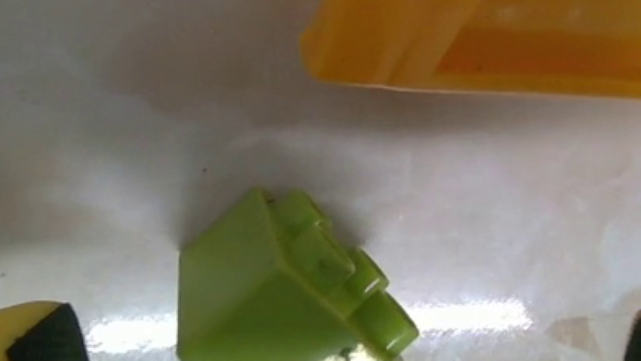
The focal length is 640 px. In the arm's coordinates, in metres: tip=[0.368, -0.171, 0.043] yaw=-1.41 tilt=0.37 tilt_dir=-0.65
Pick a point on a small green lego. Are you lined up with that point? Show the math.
Small green lego: pixel (294, 327)
Spot straight below the gripper: (351, 338)
Error right in the image ≈ -0.009 m
Error up in the image ≈ 0.005 m
Image right, in the arm's axes = (cos(yaw), sin(yaw)) = (cos(-1.41), sin(-1.41)) = (0.160, -0.987)
Image up, in the arm's axes = (-sin(yaw), cos(yaw)) = (0.987, 0.160)
Move = error right × image right + error up × image up = -0.009 × (0.160, -0.987) + 0.005 × (0.987, 0.160) = (0.003, 0.010) m
Target = tip + move = (0.368, -0.171) + (0.003, 0.010) = (0.371, -0.161) m
Distance to move = √(0.003² + 0.010²) = 0.010 m
Lined up (within 0.02 m)? 0.010 < 0.02, so yes
